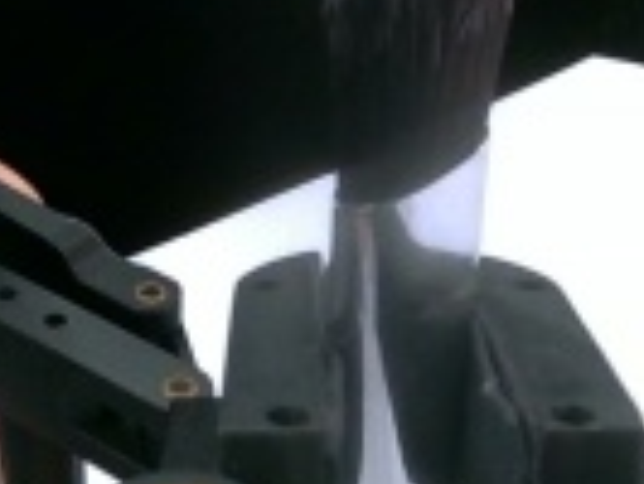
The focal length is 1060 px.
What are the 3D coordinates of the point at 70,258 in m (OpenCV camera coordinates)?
(-0.040, 0.003, 0.165)

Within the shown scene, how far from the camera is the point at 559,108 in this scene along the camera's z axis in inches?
20.92

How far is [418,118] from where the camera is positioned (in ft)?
0.262

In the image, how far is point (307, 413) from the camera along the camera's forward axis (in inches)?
2.95

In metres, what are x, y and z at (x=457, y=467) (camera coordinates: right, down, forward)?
(0.012, 0.020, 0.091)

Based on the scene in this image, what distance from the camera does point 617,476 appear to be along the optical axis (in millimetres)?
74

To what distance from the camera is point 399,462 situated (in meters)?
0.090

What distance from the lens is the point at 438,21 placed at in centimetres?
7.7

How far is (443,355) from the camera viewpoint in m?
0.087

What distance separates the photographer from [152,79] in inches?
44.74

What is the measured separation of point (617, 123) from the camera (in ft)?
1.641

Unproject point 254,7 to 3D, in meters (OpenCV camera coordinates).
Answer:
(-0.076, -0.257, 1.165)
